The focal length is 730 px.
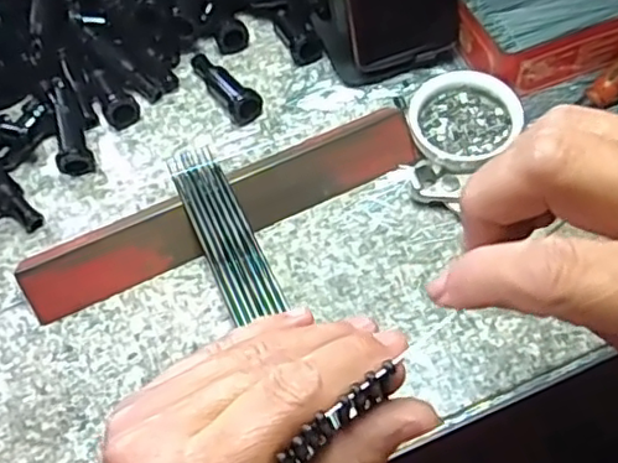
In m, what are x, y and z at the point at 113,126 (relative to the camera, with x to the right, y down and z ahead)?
(-0.138, -0.074, 0.537)

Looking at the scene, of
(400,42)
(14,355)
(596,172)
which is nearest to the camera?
(596,172)

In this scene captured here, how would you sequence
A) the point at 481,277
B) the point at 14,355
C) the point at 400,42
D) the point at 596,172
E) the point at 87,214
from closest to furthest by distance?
the point at 596,172, the point at 481,277, the point at 14,355, the point at 87,214, the point at 400,42

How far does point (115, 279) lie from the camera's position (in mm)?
454

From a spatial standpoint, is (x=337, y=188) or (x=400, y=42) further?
(x=400, y=42)

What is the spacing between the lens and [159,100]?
1.791 ft

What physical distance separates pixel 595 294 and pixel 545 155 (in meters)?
0.035

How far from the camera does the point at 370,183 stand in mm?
489

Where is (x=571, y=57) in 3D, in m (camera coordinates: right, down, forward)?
(0.185, -0.122, 0.508)

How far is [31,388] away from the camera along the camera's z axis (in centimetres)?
43.8

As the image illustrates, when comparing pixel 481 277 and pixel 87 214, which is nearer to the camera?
pixel 481 277

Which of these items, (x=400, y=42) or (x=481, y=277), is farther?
(x=400, y=42)

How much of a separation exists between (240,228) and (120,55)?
18.2 centimetres

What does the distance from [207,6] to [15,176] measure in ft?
0.603

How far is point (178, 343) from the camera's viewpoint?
17.47 inches

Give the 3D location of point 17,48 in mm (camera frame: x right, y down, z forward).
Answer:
(-204, -128, 541)

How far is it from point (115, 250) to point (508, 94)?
275 millimetres

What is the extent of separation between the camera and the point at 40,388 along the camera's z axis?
438mm

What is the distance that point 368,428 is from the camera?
204 millimetres

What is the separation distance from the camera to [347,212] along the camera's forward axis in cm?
48.1

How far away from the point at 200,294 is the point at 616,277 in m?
0.324

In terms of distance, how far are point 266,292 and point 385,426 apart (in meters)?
0.245

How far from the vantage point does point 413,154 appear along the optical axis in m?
0.490
